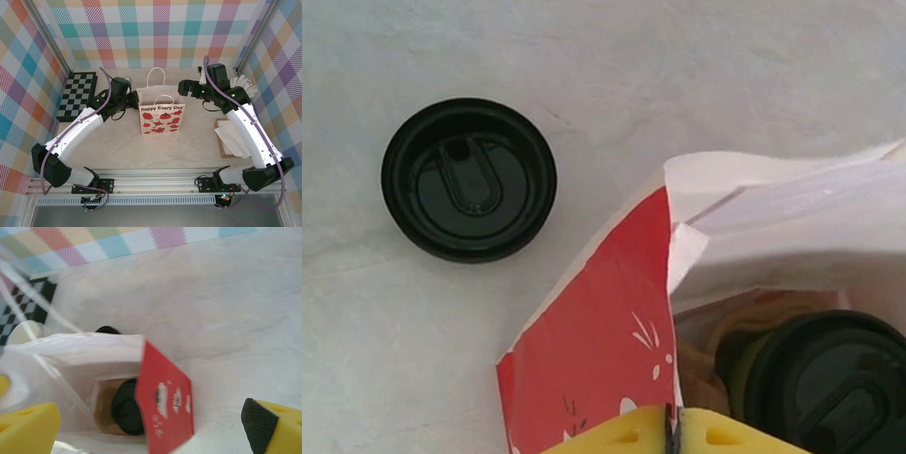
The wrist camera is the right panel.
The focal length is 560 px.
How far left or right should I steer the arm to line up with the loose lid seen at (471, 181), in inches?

Left by 4.5 in

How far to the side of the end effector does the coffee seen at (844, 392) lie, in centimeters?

Right by 7.8 cm

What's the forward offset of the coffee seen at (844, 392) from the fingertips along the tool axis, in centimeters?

12.5 cm

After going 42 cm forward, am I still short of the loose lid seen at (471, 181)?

No

